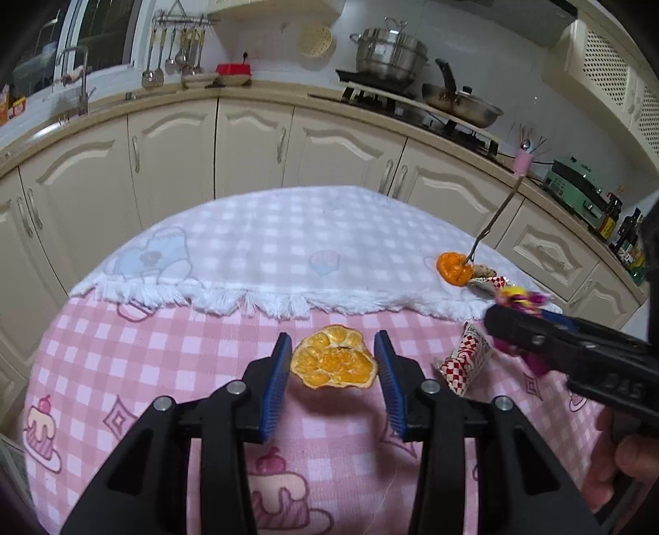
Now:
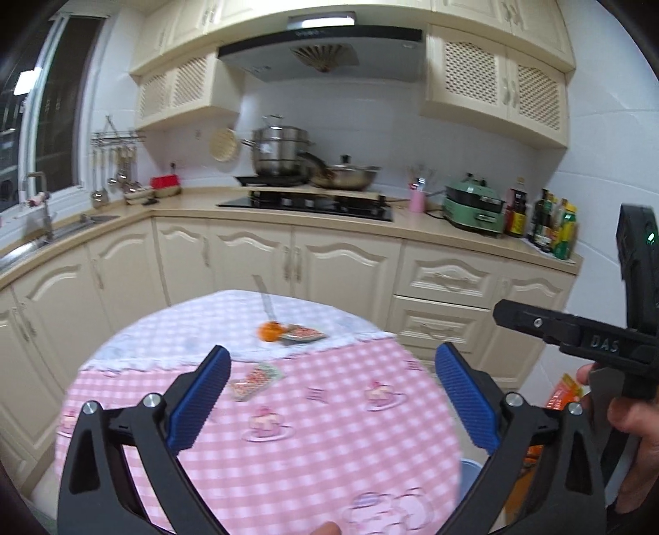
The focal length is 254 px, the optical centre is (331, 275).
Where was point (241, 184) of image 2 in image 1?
[339, 81]
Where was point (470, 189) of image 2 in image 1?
[583, 175]
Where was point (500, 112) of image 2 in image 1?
[624, 119]
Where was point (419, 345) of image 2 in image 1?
hidden
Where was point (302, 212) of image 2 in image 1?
[417, 128]
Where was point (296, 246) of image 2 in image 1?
[404, 163]
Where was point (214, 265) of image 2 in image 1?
[288, 162]
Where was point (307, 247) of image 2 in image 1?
[417, 168]
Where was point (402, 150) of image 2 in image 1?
[516, 106]
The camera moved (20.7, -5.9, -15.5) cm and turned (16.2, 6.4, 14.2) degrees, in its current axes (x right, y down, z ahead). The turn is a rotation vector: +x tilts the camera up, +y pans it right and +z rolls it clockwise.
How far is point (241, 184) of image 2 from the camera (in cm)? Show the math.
In image 1: (339, 81)
Lens distortion: too large to triangulate
Depth ≈ 105.5 cm
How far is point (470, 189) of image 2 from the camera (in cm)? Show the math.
In image 1: (583, 175)
Lens distortion: too large to triangulate
Depth ≈ 86.4 cm
